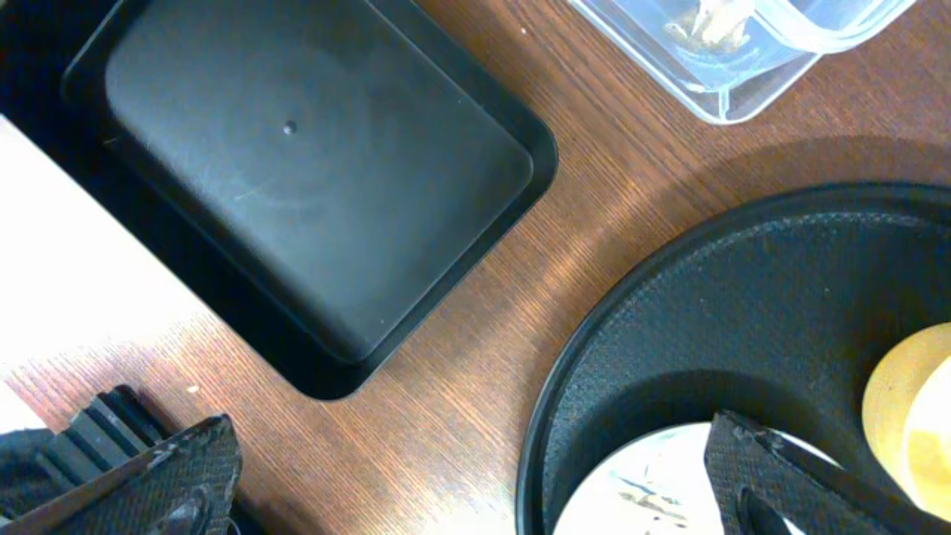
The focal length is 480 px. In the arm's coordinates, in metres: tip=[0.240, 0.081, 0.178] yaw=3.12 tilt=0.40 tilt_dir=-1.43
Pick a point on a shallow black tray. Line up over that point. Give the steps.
Shallow black tray: pixel (751, 324)
Where the gripper would land: (495, 304)
Error right in the picture: about 0.146 m
Error up in the picture: about -0.008 m
Picture right, in the arm's axes = (cos(yaw), sin(yaw)) = (cos(3.12), sin(3.12)) = (-1.000, 0.022)
Picture up, in the arm's axes = (-sin(yaw), cos(yaw)) = (-0.022, -1.000)
Move = error right * picture right + error up * picture up = 0.146 * (-1.000, 0.022) + (-0.008) * (-0.022, -1.000) = (-0.146, 0.011) m
New position = tip + move = (0.240, 0.081) + (-0.146, 0.011) = (0.094, 0.092) m
Length of the move = sqrt((-0.146)^2 + 0.011^2) = 0.146 m
Lined up already (within 0.02 m)? 0.146 >= 0.02, so no
